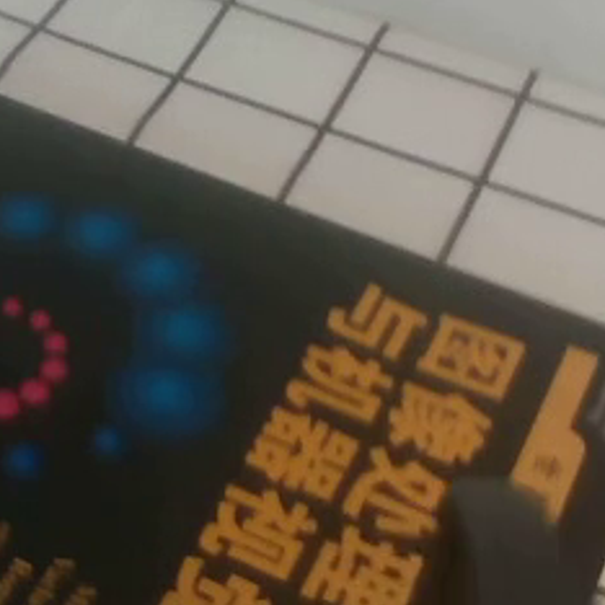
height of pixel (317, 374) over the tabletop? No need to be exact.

3 cm

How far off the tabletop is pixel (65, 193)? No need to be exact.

3 cm

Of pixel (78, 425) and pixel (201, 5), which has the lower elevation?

pixel (201, 5)

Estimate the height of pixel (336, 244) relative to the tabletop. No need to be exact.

3 cm

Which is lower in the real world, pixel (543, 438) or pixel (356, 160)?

pixel (356, 160)

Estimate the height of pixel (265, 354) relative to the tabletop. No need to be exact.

3 cm

